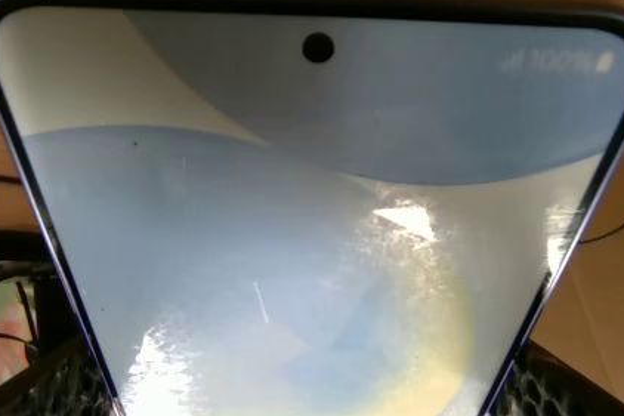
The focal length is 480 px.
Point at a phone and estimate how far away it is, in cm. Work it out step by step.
Pixel: (317, 151)
Edge pixels: (36, 210), (589, 213)
Size in pixels = sqrt((589 - 36)^2 + (213 - 210)^2) = 553 px
Physical size ≈ 7.6 cm
Depth = focal length * physical size / size in pixels = 480 * 7.6 / 553 = 6.6 cm
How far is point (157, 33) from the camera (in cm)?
5.3
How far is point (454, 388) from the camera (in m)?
0.088
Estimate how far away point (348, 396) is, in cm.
9.0
